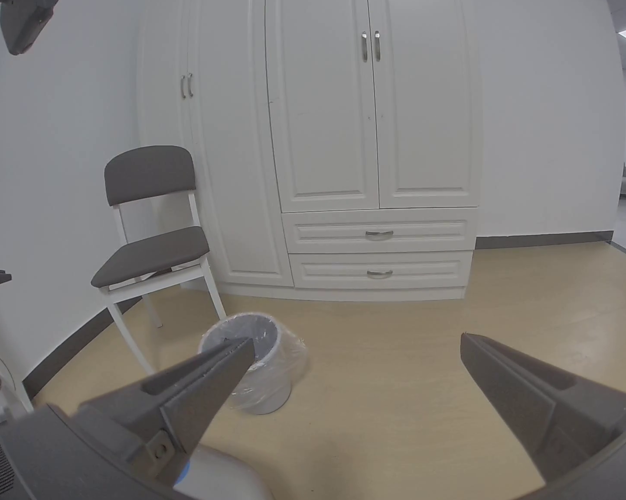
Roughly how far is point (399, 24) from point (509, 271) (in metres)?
1.352

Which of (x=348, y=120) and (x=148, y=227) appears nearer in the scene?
(x=348, y=120)

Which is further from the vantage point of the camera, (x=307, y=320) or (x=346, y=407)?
(x=307, y=320)

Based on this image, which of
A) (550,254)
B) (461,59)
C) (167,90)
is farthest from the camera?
(550,254)

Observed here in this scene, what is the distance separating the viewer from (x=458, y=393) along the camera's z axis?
52.4 centimetres

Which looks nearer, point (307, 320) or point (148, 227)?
point (307, 320)

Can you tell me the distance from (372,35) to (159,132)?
1052mm

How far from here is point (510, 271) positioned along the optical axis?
98.4 centimetres

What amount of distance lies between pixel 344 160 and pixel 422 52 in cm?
49.0

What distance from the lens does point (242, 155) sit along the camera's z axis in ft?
2.875

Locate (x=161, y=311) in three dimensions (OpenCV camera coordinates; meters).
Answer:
(-0.840, 0.344, 1.137)

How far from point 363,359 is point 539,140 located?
162.1 cm

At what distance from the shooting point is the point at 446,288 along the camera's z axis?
2.930ft

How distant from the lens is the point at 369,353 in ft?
2.497

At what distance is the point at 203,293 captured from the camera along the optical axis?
50.48 inches

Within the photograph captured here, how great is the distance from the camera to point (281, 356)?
557 mm

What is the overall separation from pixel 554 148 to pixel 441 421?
1.684 meters

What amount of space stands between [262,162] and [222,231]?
15.65 inches

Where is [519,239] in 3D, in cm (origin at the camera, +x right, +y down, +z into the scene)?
(142.9, -4.4, 116.5)

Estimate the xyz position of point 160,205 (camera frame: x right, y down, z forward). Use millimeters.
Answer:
(-834, -219, 1104)

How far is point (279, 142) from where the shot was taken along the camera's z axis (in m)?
0.815

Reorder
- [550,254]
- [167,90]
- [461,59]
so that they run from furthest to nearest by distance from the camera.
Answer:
[550,254] > [167,90] > [461,59]

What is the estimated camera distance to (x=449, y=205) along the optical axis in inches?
29.03
